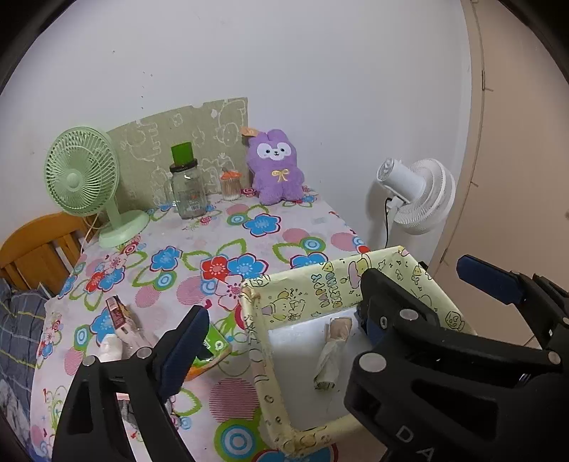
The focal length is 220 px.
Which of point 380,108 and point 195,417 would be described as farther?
point 380,108

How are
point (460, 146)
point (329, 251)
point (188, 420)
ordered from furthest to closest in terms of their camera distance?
1. point (460, 146)
2. point (329, 251)
3. point (188, 420)

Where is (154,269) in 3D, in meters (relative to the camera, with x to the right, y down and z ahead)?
(-0.253, 0.041, 0.364)

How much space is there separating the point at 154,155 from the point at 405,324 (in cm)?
68.0

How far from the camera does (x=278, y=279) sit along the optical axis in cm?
21.0

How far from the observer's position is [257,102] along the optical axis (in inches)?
20.17

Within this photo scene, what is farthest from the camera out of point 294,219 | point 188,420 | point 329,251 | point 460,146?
point 460,146

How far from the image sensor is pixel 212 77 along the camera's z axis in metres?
0.431

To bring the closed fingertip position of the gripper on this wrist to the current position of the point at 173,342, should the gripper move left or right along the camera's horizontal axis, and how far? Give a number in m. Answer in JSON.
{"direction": "left", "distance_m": 0.049}

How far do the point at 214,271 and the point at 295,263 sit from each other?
0.459 ft

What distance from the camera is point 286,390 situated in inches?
7.68

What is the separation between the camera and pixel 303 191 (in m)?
0.611

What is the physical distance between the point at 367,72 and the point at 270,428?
85.2 centimetres

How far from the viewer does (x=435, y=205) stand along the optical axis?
542mm

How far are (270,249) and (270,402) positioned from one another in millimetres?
305

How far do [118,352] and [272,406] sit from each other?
8.29 inches

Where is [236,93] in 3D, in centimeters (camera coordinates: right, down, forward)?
(-13.8, -42.6, 48.2)

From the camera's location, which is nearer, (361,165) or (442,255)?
(361,165)

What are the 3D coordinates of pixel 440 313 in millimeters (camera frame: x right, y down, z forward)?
(158, 67, 179)

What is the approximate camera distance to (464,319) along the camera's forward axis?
0.149 m

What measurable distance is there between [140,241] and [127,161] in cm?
26.7

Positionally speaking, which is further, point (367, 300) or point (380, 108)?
point (380, 108)

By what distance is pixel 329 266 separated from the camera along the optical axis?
0.222 metres

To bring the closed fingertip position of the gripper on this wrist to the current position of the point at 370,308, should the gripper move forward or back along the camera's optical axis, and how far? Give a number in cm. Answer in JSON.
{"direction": "back", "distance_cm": 4.3}

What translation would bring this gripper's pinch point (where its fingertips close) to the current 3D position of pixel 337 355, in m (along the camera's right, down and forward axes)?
(0.053, 0.077, 0.075)

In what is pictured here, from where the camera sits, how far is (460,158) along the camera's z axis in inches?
31.53

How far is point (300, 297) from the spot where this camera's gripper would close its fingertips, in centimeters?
10.4
